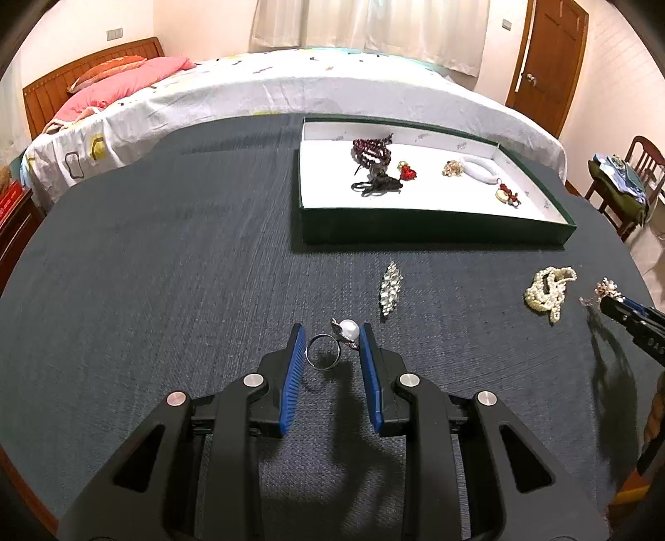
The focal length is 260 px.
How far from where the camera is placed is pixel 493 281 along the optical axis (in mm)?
186

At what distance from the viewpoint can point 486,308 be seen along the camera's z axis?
0.168 metres

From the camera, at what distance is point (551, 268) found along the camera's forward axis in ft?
0.626

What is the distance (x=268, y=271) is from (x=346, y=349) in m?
0.078

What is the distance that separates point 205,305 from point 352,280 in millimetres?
103

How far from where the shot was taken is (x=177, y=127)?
0.454 metres

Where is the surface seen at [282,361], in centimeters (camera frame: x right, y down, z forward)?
(-1.8, 3.3, 8.6)

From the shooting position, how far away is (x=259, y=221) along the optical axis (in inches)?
8.33

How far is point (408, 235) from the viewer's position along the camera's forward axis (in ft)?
0.646

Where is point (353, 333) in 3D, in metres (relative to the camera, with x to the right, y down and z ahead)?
(0.009, 0.030, 0.117)

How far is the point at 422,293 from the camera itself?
17.5 cm

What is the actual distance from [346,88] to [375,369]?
539 millimetres

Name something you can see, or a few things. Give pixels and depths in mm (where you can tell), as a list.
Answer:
- white bangle [478,171]
- crystal clip [391,289]: 166 mm
- tray [416,229]: 192 mm
- pearl ring [333,343]
- red-and-gold pendant [507,196]: 264 mm
- red charm [407,172]: 265 mm

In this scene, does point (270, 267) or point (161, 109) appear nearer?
point (270, 267)

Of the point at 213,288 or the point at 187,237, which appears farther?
the point at 187,237

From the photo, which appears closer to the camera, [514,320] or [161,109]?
[514,320]

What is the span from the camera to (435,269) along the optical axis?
19.0cm

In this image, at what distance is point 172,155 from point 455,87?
739 millimetres
